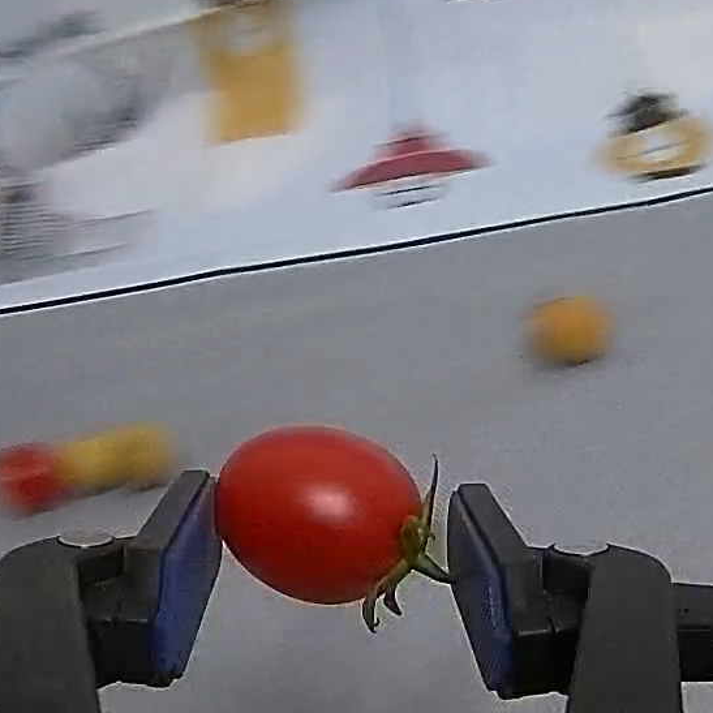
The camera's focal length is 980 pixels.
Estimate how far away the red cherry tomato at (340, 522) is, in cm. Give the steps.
Physical size ~ 3.2 cm
Edge pixels: (215, 480), (430, 552)
Size in the image = sqrt((430 - 215)**2 + (552 - 480)**2) = 227 px
Distance from the camera = focal length * physical size / size in the image = 980 * 3.2 / 227 = 13.8 cm
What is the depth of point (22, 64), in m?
0.63
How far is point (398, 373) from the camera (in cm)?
41.7
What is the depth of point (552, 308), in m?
0.40
